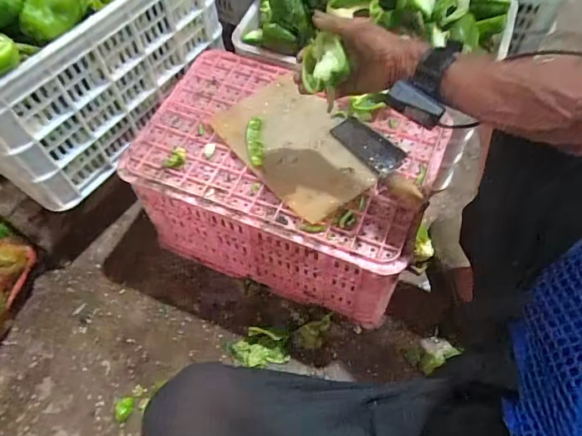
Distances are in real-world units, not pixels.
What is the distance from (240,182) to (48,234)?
514 mm

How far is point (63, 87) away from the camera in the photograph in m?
0.73

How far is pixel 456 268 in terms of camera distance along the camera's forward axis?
84.5 centimetres

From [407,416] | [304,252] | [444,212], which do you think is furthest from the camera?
[444,212]

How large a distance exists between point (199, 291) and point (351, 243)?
0.41 metres

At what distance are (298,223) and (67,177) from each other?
1.461 ft

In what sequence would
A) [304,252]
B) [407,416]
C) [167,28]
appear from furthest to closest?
[167,28] → [304,252] → [407,416]

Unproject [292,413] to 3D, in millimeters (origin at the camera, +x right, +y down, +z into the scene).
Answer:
(2, 164, 373)

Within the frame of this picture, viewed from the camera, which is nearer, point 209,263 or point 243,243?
point 243,243

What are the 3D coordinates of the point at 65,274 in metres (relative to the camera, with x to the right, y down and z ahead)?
(-0.493, 0.123, 0.973)

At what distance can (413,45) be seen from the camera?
549 millimetres

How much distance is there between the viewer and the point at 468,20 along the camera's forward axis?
837mm

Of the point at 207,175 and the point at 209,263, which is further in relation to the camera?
the point at 209,263

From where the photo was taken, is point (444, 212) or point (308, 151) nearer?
point (308, 151)

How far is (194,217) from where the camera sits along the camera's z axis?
801 millimetres

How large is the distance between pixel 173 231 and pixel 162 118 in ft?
0.73

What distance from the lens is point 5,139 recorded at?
68.1 cm

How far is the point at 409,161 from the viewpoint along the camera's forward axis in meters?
0.73

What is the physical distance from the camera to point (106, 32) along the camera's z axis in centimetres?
74.0

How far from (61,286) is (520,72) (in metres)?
0.93

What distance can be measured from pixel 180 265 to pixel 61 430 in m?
0.37

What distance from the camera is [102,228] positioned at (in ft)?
3.37

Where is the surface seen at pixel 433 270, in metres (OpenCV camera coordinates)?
(0.285, 0.105, 0.892)
